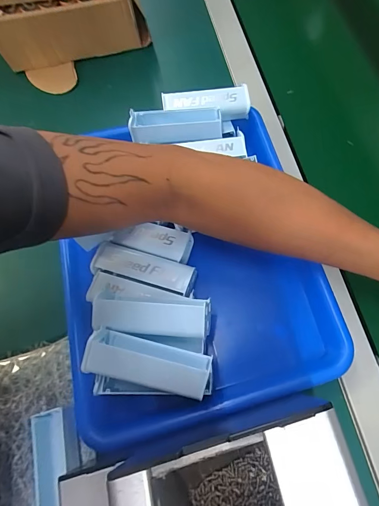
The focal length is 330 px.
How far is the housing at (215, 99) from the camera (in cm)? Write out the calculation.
Endpoints: (163, 109), (250, 98)
Real size ≈ 10.5 cm
Apparent size = √((250 − 163)² + (109 − 98)²) = 88 px
Depth = focal length × real size / apparent size = 330 × 10.5 / 88 = 39.4 cm
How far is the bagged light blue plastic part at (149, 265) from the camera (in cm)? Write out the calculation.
Endpoints: (94, 255), (194, 280)
Real size ≈ 10.5 cm
Apparent size = √((194 − 94)² + (280 − 255)²) = 103 px
Depth = focal length × real size / apparent size = 330 × 10.5 / 103 = 33.6 cm
